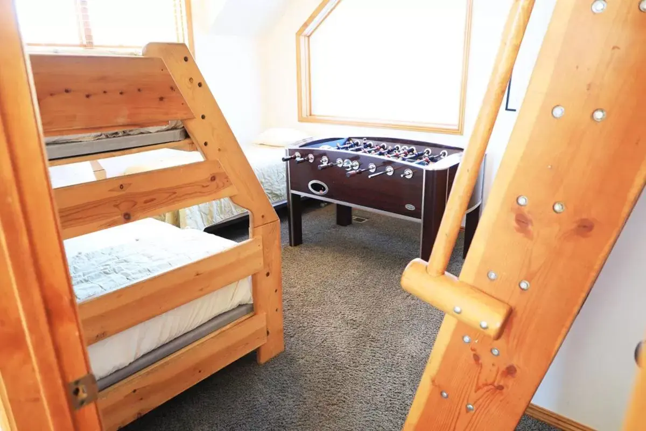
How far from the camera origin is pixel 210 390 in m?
1.89

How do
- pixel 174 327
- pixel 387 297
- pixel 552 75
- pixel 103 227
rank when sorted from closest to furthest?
pixel 552 75 → pixel 103 227 → pixel 174 327 → pixel 387 297

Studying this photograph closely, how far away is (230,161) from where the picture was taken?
174 cm

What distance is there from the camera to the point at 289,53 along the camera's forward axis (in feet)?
15.0

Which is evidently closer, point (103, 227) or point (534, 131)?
point (534, 131)

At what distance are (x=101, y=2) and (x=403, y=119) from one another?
271 centimetres

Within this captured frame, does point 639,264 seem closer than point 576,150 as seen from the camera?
No

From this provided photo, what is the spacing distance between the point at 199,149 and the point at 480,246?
1.19 m

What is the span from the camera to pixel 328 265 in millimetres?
3098

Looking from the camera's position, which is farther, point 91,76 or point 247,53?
point 247,53

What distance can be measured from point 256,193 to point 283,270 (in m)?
1.26

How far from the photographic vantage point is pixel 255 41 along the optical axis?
4.69m

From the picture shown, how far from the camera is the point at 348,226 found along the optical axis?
12.7 ft

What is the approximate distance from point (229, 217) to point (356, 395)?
6.47 ft

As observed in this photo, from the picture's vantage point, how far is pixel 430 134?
3.74 metres

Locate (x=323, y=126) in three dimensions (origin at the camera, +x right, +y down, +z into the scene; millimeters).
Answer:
(8, -890, 4461)

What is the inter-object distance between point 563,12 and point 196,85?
126cm

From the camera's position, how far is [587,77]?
1.93 ft

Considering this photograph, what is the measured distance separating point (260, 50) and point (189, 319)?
372 cm

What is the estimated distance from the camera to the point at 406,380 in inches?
76.4

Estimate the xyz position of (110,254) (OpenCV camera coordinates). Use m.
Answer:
(-0.93, 0.17, 1.95)

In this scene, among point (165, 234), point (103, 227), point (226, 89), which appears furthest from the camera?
point (226, 89)

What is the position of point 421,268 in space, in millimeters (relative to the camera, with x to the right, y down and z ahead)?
(185, 99, 829)
